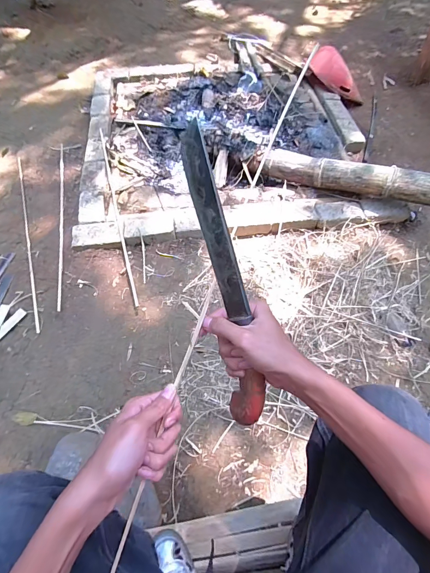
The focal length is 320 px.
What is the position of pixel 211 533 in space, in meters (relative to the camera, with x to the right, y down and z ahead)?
(-0.005, 0.522, 0.682)

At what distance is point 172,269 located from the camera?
1.325 metres

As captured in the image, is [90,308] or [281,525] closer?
[281,525]

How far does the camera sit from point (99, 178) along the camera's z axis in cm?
151.8

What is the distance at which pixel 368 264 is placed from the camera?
4.129 feet

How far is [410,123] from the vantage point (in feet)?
6.069

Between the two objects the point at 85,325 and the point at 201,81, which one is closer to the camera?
the point at 85,325

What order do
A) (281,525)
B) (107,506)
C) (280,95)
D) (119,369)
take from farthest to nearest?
1. (280,95)
2. (119,369)
3. (281,525)
4. (107,506)

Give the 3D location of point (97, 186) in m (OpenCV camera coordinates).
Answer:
(-0.545, -0.467, 1.492)

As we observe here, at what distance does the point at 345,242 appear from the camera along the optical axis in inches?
52.74

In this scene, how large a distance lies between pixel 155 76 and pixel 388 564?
95.61 inches

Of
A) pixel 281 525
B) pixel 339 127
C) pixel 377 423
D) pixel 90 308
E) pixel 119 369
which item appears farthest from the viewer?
pixel 339 127

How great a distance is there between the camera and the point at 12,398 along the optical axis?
1.040 m

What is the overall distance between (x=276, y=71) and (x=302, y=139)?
0.621 m

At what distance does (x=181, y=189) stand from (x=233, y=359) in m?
1.372

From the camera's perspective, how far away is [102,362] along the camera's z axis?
1107mm

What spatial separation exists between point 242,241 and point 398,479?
1.132 m

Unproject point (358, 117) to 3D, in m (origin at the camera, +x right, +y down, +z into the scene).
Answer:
(0.882, -1.041, 1.899)

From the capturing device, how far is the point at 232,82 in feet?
6.554

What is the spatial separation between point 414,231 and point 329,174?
472 millimetres

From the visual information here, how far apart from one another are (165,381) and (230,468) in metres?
0.326

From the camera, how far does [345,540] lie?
363 mm

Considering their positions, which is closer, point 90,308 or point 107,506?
point 107,506
